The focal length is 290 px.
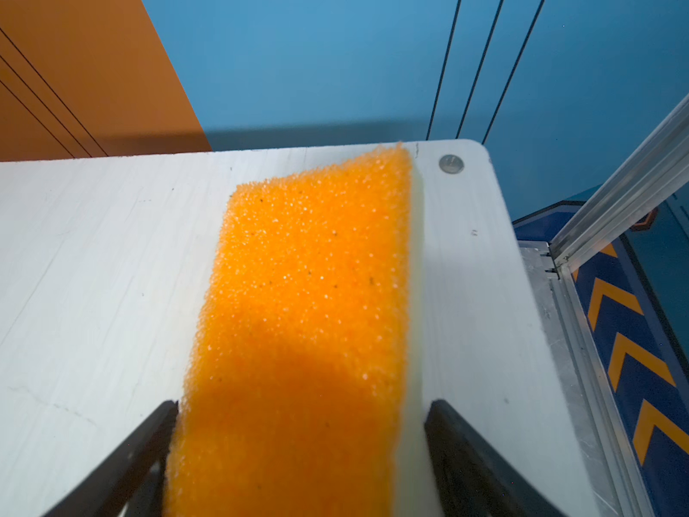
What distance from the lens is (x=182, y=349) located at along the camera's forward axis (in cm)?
11.8

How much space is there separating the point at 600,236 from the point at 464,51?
0.359 meters

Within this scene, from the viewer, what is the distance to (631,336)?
0.458 meters

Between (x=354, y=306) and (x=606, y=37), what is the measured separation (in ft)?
1.310

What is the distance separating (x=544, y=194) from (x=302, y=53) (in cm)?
40.7

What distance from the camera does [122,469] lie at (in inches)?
2.44

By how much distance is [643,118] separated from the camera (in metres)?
0.380

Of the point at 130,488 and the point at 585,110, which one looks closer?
the point at 130,488

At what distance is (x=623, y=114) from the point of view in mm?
375

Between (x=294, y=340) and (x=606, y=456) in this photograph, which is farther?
(x=606, y=456)

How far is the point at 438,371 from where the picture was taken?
0.113m

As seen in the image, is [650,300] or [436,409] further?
[650,300]

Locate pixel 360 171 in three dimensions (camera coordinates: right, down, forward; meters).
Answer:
(0.004, -0.026, 0.094)

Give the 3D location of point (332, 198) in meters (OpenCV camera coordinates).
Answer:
(-0.005, -0.018, 0.092)

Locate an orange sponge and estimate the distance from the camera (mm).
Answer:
(307, 291), 84 mm

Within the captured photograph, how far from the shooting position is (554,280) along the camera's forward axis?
52.9cm

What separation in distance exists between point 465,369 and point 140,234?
6.65 inches

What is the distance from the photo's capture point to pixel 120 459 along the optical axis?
0.211ft
